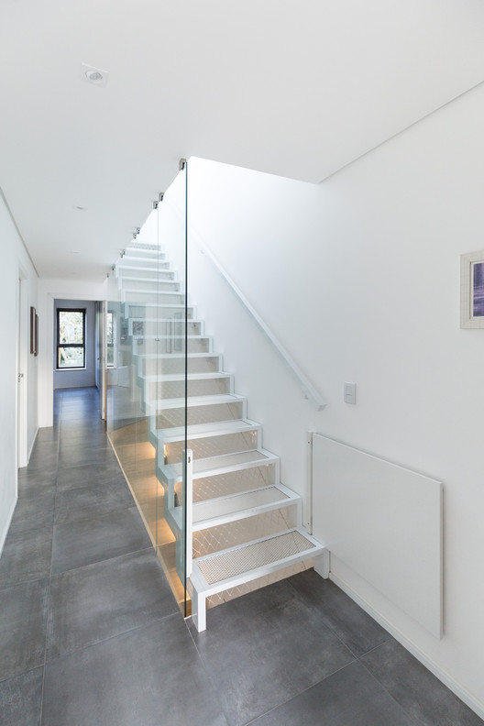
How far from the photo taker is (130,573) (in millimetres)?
2193

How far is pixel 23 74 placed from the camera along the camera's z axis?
1.34m

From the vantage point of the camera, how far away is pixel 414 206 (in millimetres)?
1598

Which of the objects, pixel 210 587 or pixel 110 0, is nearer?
pixel 110 0

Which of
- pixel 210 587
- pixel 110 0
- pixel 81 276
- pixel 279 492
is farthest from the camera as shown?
pixel 81 276

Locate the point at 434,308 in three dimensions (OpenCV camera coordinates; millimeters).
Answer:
(815, -231, 1525)

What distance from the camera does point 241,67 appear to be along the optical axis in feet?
4.19

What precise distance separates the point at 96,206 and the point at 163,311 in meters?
1.16

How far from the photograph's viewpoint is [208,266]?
12.2 ft

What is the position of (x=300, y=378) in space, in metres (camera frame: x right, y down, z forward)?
(0.36, 0.09, 2.24)

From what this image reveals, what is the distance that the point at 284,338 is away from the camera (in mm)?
2537

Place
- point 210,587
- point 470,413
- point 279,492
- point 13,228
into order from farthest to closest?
point 13,228 > point 279,492 > point 210,587 > point 470,413

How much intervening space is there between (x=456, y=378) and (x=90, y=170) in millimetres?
2223

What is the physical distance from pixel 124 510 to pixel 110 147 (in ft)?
8.52

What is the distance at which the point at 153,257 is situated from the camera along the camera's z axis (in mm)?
2686

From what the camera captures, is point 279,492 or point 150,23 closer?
point 150,23

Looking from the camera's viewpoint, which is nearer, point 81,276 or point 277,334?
point 277,334

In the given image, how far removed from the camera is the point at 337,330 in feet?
6.77

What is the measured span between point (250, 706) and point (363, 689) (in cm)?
47

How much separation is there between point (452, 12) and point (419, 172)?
0.58 metres

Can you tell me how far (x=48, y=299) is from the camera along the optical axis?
235 inches

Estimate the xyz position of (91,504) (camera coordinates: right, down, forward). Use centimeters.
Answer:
(-128, 120, 307)

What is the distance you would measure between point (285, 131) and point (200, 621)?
236 cm
